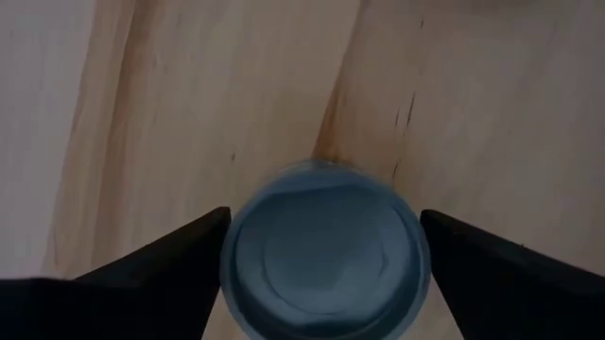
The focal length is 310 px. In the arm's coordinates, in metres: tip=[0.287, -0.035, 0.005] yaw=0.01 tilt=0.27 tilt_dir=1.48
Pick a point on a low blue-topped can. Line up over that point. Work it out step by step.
Low blue-topped can: pixel (326, 249)
Where the gripper would land: (333, 226)
Error right in the picture: about -0.004 m
Error up in the picture: about -0.003 m
Picture right, in the arm's axes = (cos(yaw), sin(yaw)) = (cos(0.01), sin(0.01)) = (1.000, 0.010)
Picture up, in the arm's axes = (-sin(yaw), cos(yaw)) = (-0.010, 1.000)
Move = error right * picture right + error up * picture up = -0.004 * (1.000, 0.010) + (-0.003) * (-0.010, 1.000) = (-0.004, -0.003) m
Goal = tip + move = (0.287, -0.035) + (-0.004, -0.003) = (0.283, -0.038) m
Distance to move = sqrt((-0.004)^2 + (-0.003)^2) = 0.005 m
Already lined up (within 0.02 m)? 0.005 < 0.02, so yes
